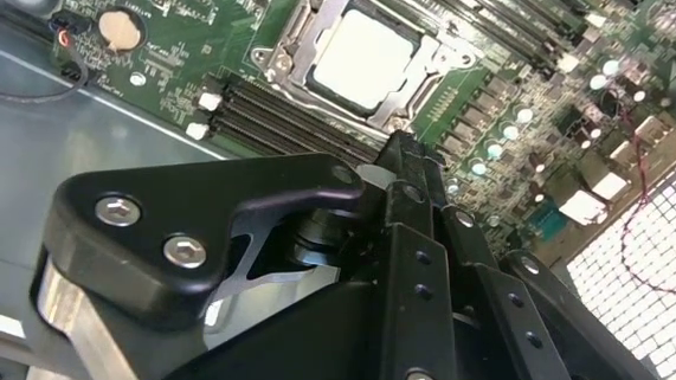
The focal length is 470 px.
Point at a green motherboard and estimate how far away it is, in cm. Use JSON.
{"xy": [501, 32], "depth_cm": 23.9}
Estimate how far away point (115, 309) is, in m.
0.067
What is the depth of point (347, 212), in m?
0.108
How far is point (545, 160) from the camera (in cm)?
28.1
